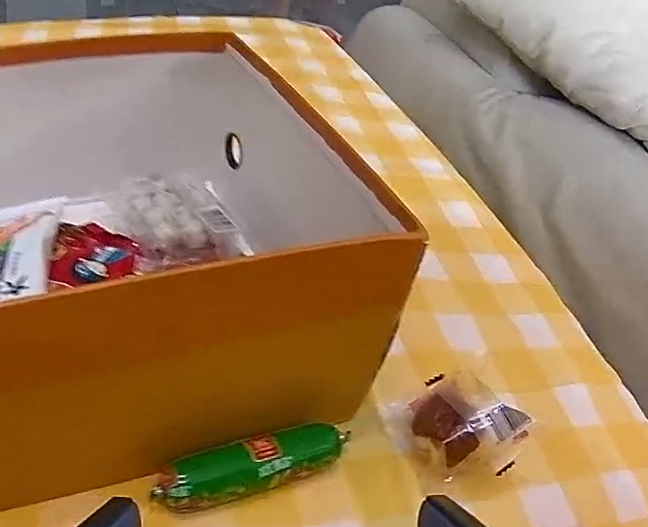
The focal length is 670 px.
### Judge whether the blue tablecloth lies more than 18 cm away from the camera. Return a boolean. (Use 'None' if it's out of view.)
None

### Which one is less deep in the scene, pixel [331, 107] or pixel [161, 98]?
That would be pixel [161, 98].

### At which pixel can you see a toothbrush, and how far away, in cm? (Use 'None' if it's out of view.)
None

